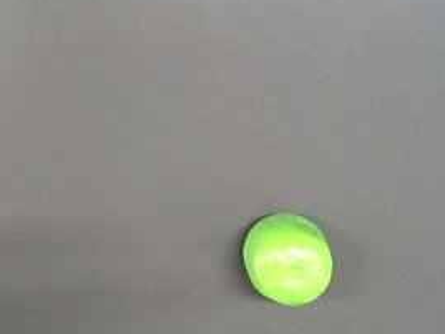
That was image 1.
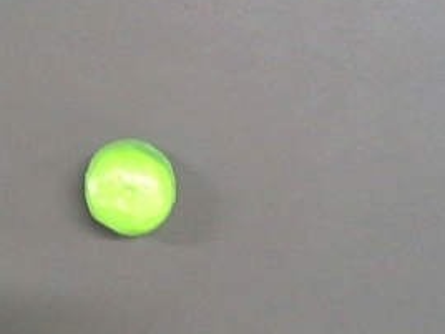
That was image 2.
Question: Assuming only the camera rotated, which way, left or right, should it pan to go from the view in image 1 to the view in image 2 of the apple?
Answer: right

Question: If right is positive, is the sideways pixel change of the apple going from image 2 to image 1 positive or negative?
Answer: positive

